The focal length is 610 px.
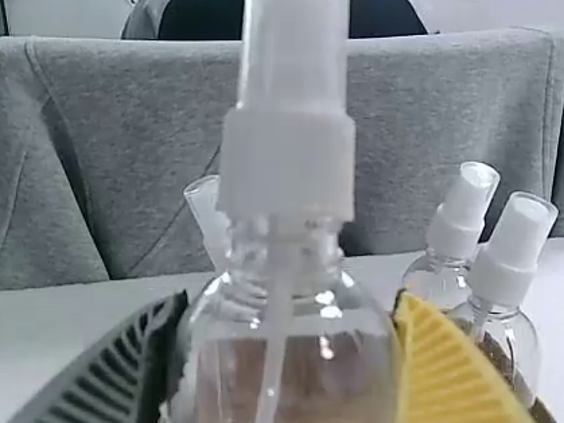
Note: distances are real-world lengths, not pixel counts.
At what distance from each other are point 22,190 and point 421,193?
11.87 inches

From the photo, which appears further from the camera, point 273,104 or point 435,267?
point 435,267

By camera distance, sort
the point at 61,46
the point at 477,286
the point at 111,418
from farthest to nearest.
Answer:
the point at 61,46
the point at 477,286
the point at 111,418

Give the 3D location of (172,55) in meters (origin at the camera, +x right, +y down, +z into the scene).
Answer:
(-0.073, -0.104, 0.398)

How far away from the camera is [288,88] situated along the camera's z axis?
95 millimetres

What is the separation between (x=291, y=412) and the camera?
0.097m

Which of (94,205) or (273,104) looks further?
(94,205)

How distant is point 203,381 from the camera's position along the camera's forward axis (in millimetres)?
100

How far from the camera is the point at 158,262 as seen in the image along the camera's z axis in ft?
1.553

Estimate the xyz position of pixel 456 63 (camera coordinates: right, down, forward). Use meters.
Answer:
(0.126, -0.106, 0.438)

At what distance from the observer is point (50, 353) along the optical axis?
411mm

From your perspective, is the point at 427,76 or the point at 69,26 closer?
the point at 427,76

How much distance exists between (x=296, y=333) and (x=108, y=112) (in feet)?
1.144

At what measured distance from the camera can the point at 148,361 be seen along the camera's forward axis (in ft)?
0.326

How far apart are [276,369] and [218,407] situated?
12mm

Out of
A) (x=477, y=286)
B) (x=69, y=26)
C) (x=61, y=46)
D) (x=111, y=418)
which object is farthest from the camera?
(x=69, y=26)

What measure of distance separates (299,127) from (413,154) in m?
0.387

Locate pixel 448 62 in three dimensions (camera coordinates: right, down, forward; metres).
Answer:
(0.119, -0.107, 0.436)

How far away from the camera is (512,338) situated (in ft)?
0.817

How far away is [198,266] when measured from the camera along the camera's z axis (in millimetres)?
481

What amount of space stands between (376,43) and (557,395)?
25.0cm

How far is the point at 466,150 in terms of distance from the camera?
473 mm
